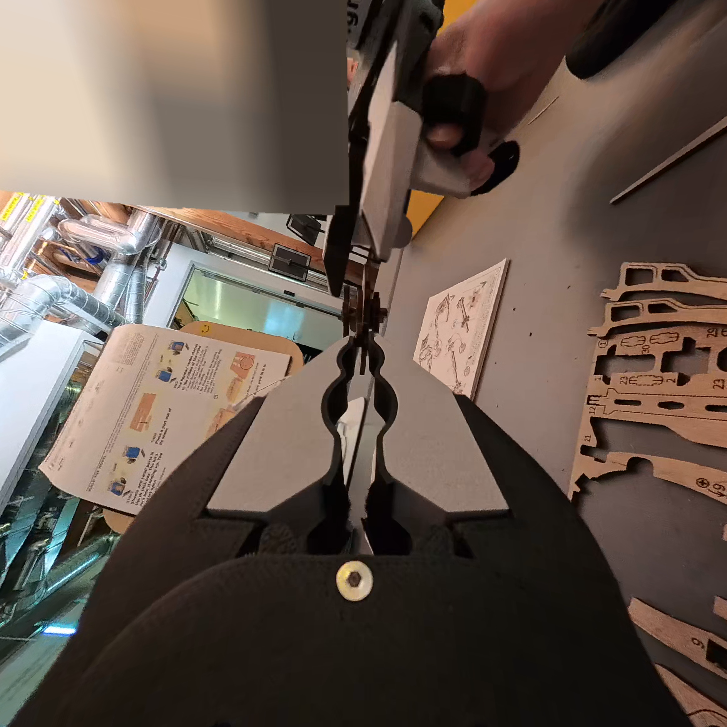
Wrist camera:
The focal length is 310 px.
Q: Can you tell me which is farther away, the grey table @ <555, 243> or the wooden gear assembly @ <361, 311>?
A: the grey table
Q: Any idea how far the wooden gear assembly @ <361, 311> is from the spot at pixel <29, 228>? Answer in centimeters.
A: 332.1 centimetres
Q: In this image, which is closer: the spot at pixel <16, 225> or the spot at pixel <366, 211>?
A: the spot at pixel <366, 211>
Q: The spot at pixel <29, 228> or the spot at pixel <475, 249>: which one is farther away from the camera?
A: the spot at pixel <29, 228>
